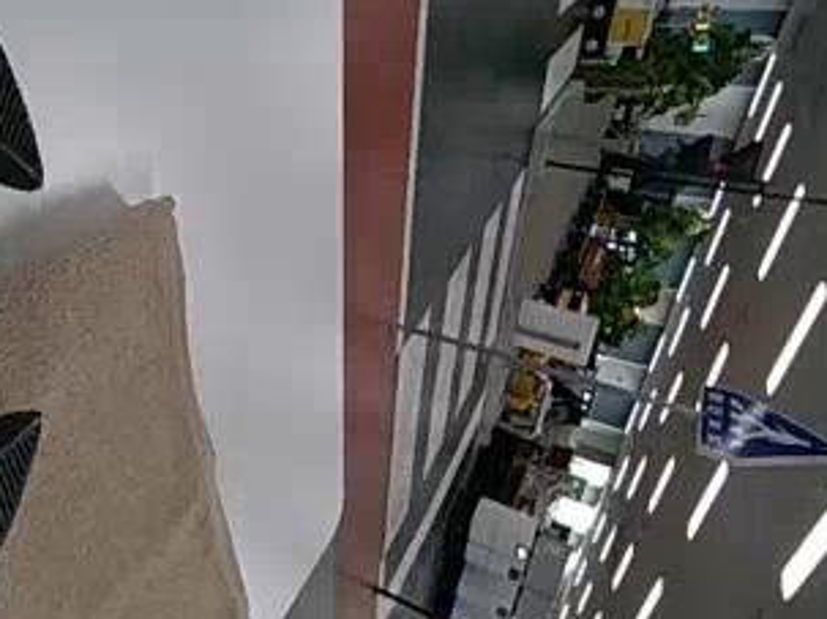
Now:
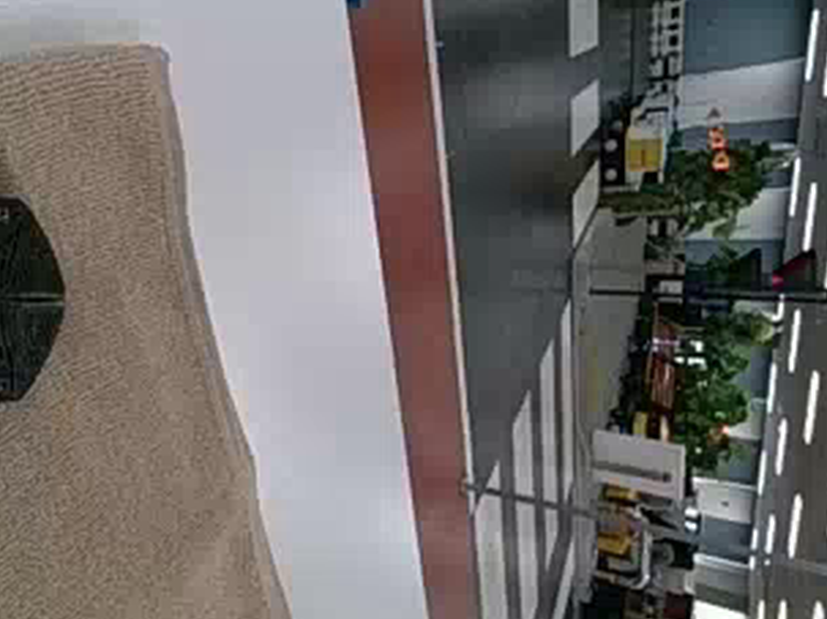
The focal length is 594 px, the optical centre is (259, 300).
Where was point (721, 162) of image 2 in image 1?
[701, 44]
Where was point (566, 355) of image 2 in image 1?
[511, 219]
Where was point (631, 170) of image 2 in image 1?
[613, 42]
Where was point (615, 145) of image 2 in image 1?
[603, 12]
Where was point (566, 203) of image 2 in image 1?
[541, 68]
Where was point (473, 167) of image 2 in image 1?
[456, 0]
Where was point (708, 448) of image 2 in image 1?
[618, 327]
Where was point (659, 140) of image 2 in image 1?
[647, 12]
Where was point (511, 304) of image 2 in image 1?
[469, 159]
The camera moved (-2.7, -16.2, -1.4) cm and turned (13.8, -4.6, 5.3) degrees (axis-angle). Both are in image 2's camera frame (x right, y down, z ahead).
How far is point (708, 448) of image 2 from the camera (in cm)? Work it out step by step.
Match in image 1: (618, 327)
Lens distortion: small
Corrected for the turn = (618, 327) rotated by (-13.8, 4.6, -5.3) degrees = (709, 441)
Disparity in y = 441 - 448 = -7 px, too small to triangulate
Depth by eye: about 902.6 cm
